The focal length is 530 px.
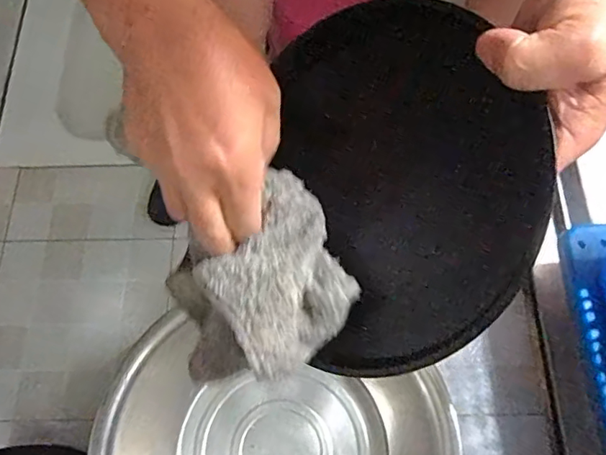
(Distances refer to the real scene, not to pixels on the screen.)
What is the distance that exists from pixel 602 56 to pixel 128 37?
23.9cm

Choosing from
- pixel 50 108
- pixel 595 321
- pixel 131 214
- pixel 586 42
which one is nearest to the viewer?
pixel 586 42

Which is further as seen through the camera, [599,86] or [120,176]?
[120,176]

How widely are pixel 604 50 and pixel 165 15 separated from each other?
0.722 ft

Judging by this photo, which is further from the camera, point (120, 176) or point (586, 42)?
point (120, 176)

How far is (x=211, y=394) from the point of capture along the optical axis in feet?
2.69

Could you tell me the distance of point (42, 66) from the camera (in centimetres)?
112.9

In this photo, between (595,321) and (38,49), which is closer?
(595,321)

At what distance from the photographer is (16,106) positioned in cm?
107.7

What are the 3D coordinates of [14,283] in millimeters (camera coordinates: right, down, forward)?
(-488, 94, 902)

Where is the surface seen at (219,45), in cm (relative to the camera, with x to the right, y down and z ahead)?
(-4.5, -9.7, 28.6)

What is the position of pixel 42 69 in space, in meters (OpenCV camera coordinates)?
(-0.551, -0.334, 1.125)

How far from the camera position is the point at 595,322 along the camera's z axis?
26.51 inches

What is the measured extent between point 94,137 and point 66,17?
263 mm

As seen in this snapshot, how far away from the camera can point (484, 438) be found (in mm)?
784

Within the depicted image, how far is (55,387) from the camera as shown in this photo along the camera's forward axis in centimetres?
82.7

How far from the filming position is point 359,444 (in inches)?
30.82

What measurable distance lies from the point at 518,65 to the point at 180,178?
0.624ft

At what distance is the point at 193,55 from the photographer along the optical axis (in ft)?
0.94

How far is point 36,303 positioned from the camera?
2.937 ft

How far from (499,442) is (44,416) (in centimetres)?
67.9

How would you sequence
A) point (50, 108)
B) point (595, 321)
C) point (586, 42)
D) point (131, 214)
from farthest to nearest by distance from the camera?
point (50, 108), point (131, 214), point (595, 321), point (586, 42)

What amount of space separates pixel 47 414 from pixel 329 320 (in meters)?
0.67
